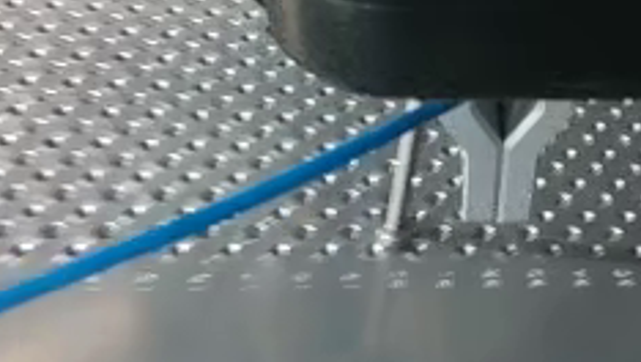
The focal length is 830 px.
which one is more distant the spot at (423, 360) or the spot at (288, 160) spot at (288, 160)
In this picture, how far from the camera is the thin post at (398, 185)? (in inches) 13.3
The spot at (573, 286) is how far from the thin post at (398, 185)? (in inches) 3.5
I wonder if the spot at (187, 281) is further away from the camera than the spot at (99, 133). no
